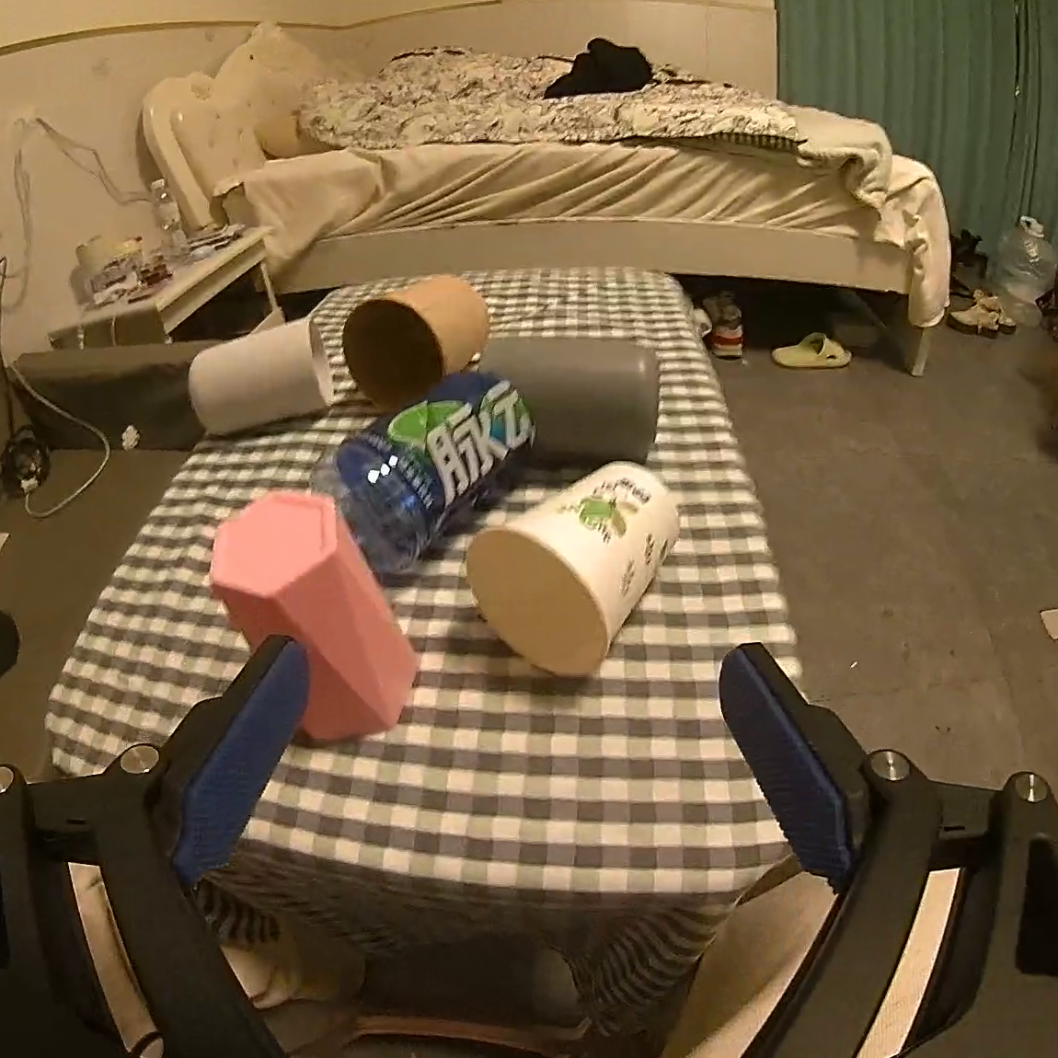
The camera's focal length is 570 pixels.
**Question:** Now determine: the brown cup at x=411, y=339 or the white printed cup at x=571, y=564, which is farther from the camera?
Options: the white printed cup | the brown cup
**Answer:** the brown cup

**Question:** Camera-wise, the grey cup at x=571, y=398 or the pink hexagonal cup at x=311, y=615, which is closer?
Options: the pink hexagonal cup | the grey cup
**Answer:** the pink hexagonal cup

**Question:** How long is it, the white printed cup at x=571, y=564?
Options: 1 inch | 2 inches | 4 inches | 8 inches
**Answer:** 4 inches

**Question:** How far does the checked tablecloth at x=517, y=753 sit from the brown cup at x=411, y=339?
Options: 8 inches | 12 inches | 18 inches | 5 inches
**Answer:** 12 inches

